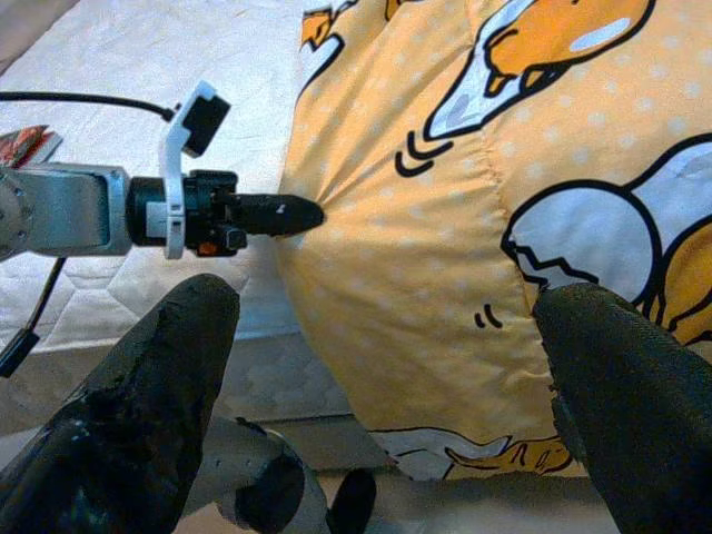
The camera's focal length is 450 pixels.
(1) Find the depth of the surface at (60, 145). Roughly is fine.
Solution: 62cm
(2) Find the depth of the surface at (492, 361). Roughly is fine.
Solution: 38cm
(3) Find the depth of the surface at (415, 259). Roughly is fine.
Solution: 33cm
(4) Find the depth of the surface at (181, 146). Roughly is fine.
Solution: 28cm
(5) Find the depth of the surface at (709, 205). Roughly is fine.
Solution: 29cm
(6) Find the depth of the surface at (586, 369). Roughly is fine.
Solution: 8cm
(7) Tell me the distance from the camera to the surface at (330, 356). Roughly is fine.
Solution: 40cm
